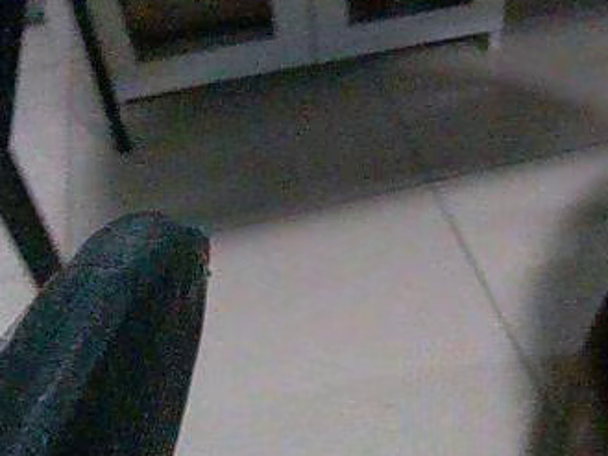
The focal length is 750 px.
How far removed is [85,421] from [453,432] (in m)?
0.780

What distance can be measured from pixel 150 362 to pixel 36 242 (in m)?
0.589

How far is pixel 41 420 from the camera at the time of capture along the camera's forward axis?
0.063 metres

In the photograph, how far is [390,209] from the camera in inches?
40.43

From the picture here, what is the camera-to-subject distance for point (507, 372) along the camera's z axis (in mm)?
841

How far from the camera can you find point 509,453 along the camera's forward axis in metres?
0.785

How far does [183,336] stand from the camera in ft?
0.307

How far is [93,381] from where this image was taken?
0.222ft

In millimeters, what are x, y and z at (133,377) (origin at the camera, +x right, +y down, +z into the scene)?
(-16, 14, 75)

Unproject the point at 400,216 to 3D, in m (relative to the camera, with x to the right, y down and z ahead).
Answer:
(0.132, -0.015, 1.017)

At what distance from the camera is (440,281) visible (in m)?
0.943

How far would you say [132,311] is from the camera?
0.248 feet

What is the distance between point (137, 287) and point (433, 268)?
90.0cm

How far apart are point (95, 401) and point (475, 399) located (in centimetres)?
80.0

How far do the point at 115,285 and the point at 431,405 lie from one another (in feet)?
2.583

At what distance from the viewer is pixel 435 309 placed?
0.915 meters

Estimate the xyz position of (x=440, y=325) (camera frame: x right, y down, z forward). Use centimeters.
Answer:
(16.5, 11.7, 89.4)
